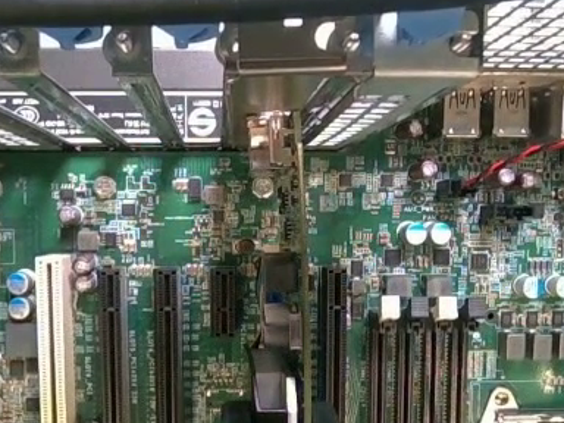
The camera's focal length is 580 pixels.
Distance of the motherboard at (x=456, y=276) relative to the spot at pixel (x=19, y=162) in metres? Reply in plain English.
The spot at pixel (x=19, y=162) and the motherboard at (x=456, y=276) sit about 0.169 metres from each other.
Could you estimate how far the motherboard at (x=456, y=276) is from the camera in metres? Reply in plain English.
Relative to the camera, the motherboard at (x=456, y=276) sits at a depth of 0.225 metres.
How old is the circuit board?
The photo can't show its age.
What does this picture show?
It shows the inside of a computer from above, with a green motherboard, several expansion slots, an upright card and part of the metal case.
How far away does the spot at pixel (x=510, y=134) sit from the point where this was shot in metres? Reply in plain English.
The picture puts the spot at pixel (x=510, y=134) at a depth of 0.213 metres.
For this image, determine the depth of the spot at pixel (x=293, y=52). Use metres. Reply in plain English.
In camera coordinates, the spot at pixel (x=293, y=52) has a depth of 0.109 metres.
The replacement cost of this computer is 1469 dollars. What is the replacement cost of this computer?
1469 dollars.
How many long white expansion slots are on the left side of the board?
There is one long white slot on the left side.
